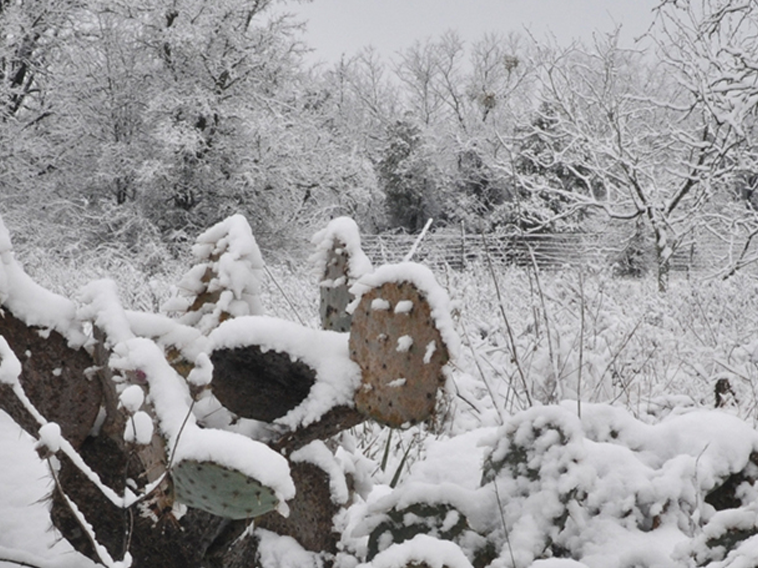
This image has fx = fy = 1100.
[request] how long the brown cactus pad at column 397, row 354 is? No need to be exact.
[reply] My estimate is 0.2 m.
